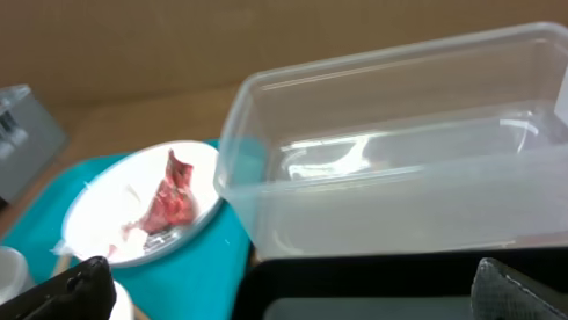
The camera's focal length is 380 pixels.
What distance is the large white plate at pixel x=113, y=201 from the camera at? Answer in inches.
around 17 inches
Determine if the large white plate at pixel x=113, y=201 is positioned left of the end effector.
yes
